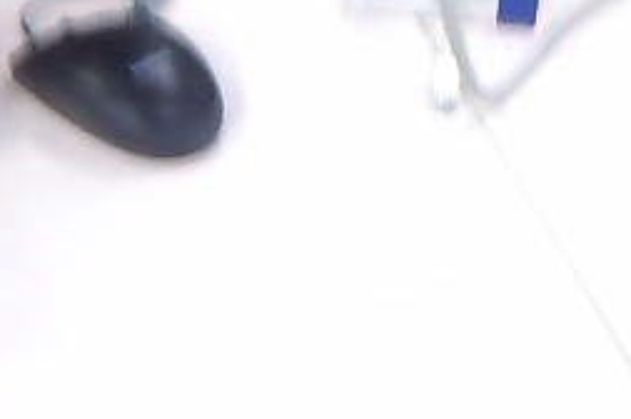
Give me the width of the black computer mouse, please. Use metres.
0.059 m
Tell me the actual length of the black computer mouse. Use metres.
0.083 m
